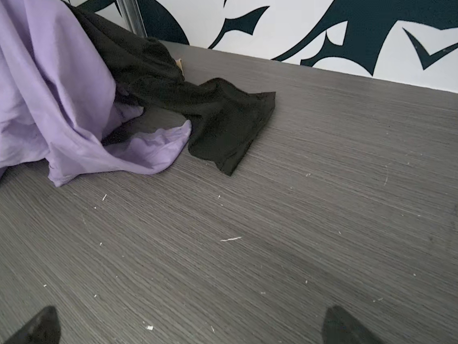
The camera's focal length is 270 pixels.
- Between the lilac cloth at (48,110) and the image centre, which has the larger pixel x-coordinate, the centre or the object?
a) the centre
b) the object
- a)
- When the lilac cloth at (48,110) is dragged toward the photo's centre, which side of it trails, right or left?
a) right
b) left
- b)
